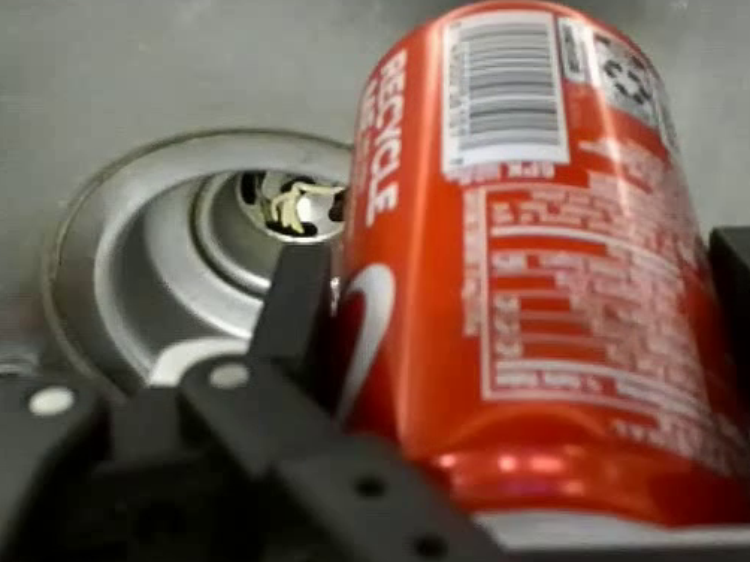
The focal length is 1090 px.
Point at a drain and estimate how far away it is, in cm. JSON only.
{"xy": [183, 220], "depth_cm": 30.2}
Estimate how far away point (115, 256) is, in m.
0.283
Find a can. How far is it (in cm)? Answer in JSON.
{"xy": [528, 359], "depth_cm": 12.4}
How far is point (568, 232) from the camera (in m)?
0.138
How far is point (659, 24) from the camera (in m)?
0.218
